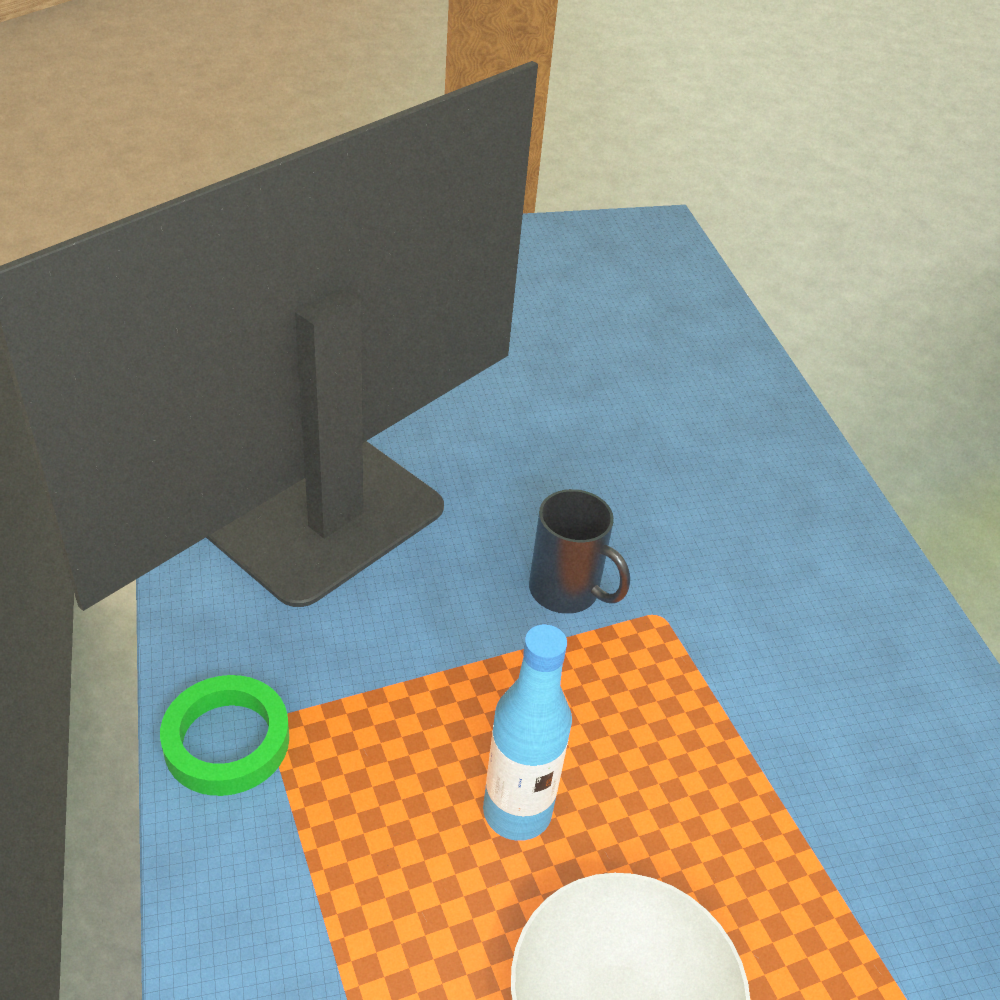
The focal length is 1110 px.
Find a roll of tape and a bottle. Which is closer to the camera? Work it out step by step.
Roll of tape: pixel (234, 771), depth: about 93.5 cm
Bottle: pixel (529, 741), depth: about 83.7 cm
Compare the depths: 83.7 < 93.5
Answer: bottle
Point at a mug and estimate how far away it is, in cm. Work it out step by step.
Location: (570, 561)
Endpoints: (556, 492), (586, 608)
Apparent size = sqrt((586 - 556)^2 + (608 - 492)^2) = 120 px
Physical size: about 12.2 cm
Distance from the camera = focal length * physical size / apparent size = 1110 * 12.2 / 120 = 112.8 cm
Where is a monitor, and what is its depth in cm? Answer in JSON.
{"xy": [272, 347], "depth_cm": 98.2}
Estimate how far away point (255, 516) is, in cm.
117.0
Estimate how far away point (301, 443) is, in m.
1.09
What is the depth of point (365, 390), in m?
1.12
